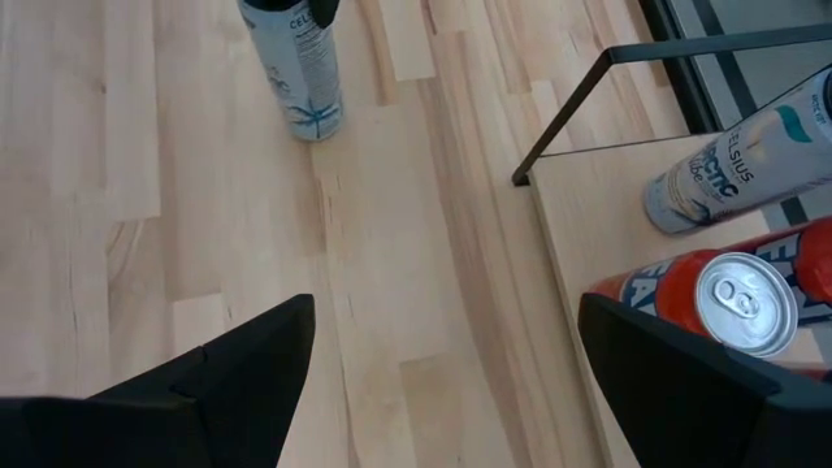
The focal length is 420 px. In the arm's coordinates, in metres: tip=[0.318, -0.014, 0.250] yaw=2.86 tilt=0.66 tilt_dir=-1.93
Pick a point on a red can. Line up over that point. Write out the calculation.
Red can: at (741, 302)
Where the gripper would land: (406, 349)
Gap right in the picture ≈ 0.166 m
Gap up in the picture ≈ 0.018 m
Picture right, in the arm's axes = (cos(yaw), sin(yaw)) = (cos(2.86), sin(2.86)) = (-0.961, 0.278)
Picture up, in the arm's axes = (-sin(yaw), cos(yaw)) = (-0.278, -0.961)
Move = gap right × picture right + gap up × picture up = 0.166 × (-0.961, 0.278) + 0.018 × (-0.278, -0.961) = (-0.165, 0.029) m
Goal = tip + move = (0.318, -0.014) + (-0.165, 0.029) = (0.153, 0.015) m
Length of the move = √((-0.165)² + 0.029²) = 0.168 m
Lined up before moving (within 0.02 m)? 0.168 ≥ 0.02, so no
